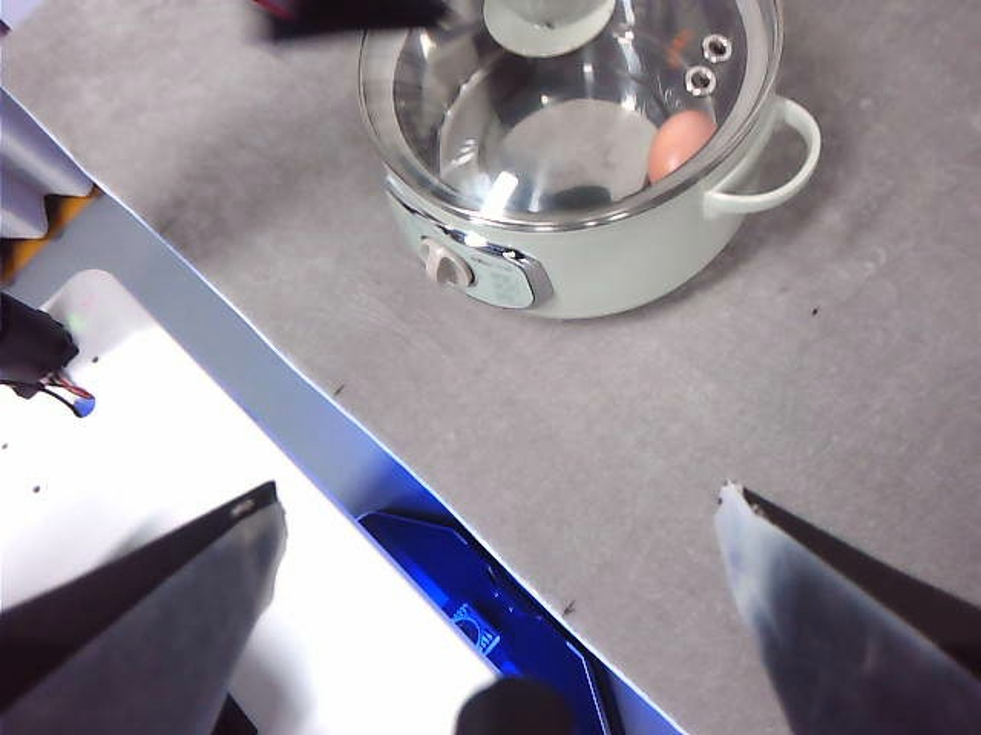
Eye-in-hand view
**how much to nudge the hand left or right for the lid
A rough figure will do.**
right: 2 centimeters

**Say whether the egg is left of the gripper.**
no

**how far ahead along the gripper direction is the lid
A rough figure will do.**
roughly 43 centimeters

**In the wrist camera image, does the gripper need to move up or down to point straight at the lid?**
up

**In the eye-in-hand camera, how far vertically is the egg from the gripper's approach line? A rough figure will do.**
up: 5 centimeters

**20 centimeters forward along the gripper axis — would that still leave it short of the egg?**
yes

